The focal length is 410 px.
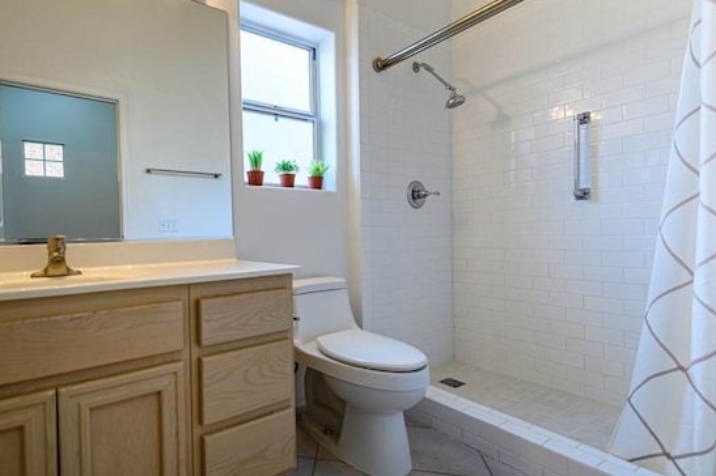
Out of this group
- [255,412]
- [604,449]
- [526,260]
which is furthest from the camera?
[526,260]

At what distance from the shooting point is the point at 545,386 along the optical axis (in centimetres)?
238

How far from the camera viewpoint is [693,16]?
1502mm

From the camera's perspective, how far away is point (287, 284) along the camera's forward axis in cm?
143

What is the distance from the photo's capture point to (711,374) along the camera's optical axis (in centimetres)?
136

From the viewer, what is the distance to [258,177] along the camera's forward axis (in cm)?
201

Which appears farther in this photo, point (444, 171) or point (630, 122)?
point (444, 171)

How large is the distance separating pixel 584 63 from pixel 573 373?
1.64 meters

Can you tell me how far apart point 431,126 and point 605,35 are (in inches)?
38.3

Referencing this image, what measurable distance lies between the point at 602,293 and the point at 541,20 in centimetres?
154

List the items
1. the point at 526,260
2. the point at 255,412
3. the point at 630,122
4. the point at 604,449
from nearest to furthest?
1. the point at 255,412
2. the point at 604,449
3. the point at 630,122
4. the point at 526,260

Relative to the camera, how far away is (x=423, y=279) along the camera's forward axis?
2.63 metres

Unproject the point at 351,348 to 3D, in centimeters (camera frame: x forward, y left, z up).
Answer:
(167, 3, -45)

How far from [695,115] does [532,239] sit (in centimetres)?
111

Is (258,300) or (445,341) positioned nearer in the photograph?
(258,300)

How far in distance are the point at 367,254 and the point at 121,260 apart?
1.24 meters

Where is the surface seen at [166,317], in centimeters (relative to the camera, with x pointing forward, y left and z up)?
(114, 55, -23)

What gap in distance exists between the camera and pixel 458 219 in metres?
2.81

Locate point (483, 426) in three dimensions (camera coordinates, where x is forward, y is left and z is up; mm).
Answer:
(1732, -521, -791)

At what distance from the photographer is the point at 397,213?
8.12ft

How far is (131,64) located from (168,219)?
0.63 meters

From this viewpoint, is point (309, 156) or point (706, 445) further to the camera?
point (309, 156)

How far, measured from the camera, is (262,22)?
214 cm
